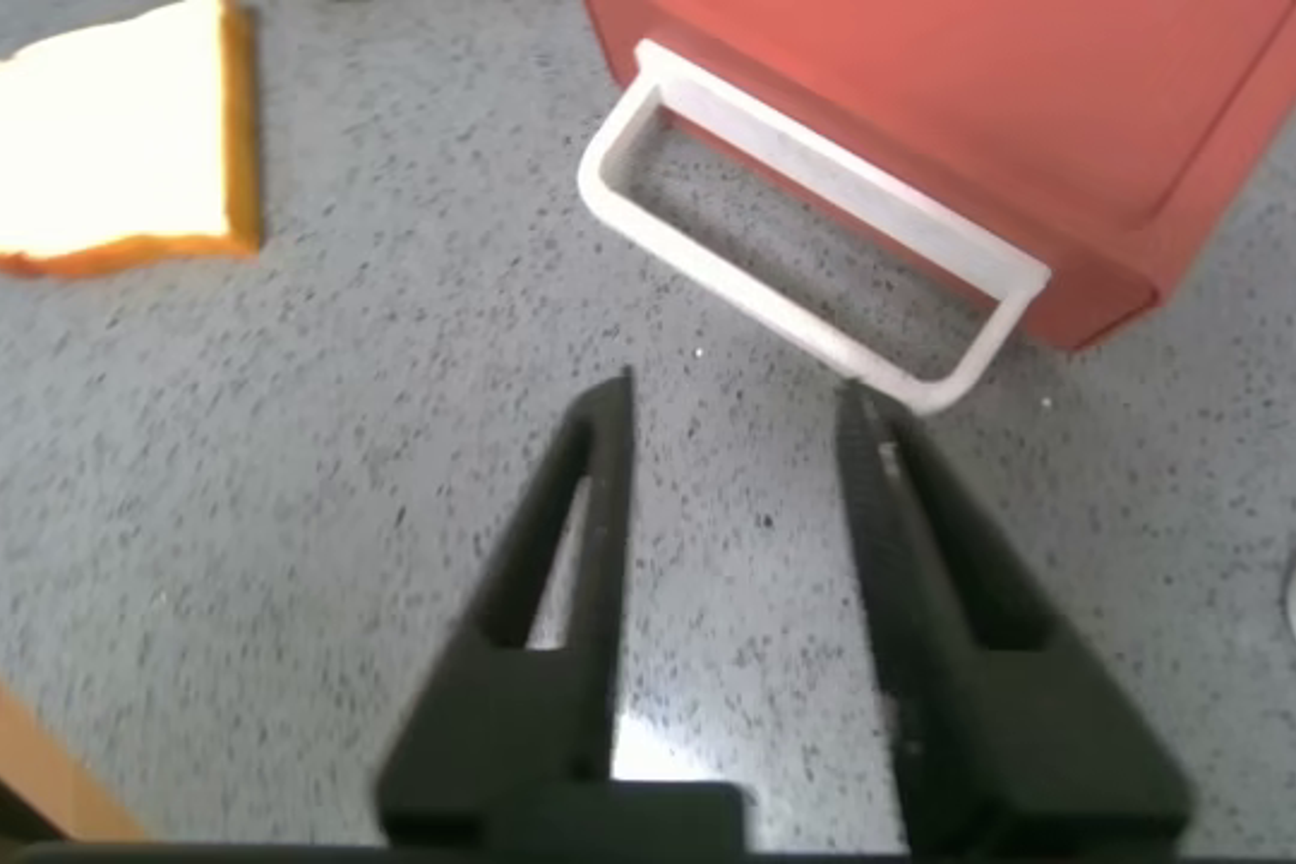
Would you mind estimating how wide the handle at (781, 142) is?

0.056 m.

